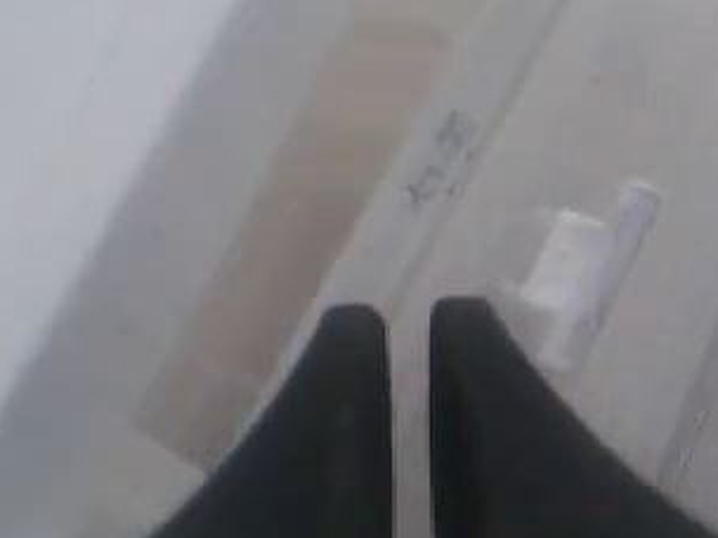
Operator: What distance is the spot at (353, 409) from the camera at?
Robot: 97 mm.
Operator: What's the length of the vector from the spot at (357, 473) to the spot at (327, 473)?
Robot: 3 mm.
Operator: Find the real distance, not the image one, between the spot at (539, 529) and the spot at (346, 407).
Robot: 22 mm.
Operator: What's the z-distance of the spot at (539, 529) from the camera?
Robot: 80 mm.
Operator: the depth at the spot at (346, 407)?
Robot: 97 mm.
Operator: Estimate the camera's range to the spot at (327, 473).
Robot: 88 mm.
Operator: For this image, determine the depth of the spot at (357, 473).
Robot: 86 mm.
